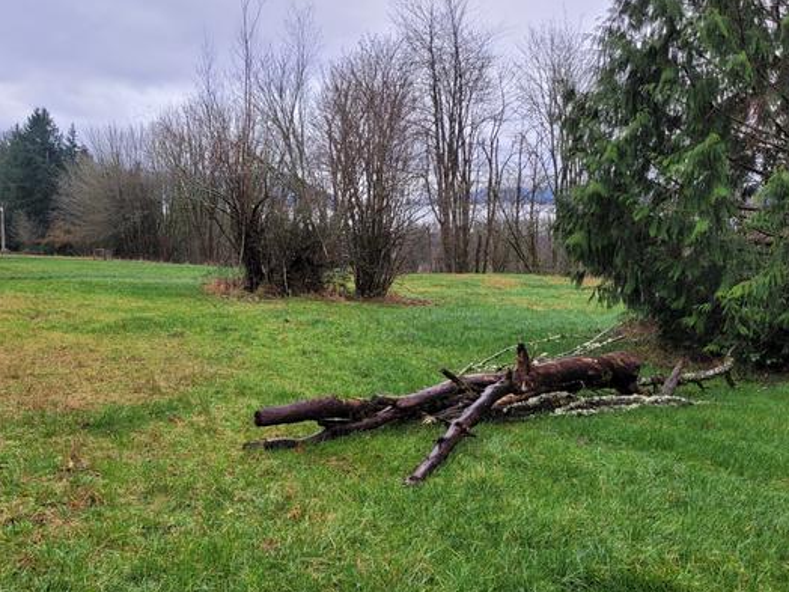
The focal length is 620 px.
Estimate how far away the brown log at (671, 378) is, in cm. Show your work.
Endpoints: (684, 360), (662, 395)
True size ~ 39.0 cm
Apparent size = sqrt((684 - 662)**2 + (395 - 360)**2) = 41 px
Distance from the camera = focal length * true size / apparent size = 620 * 39.0 / 41 = 589.8 cm
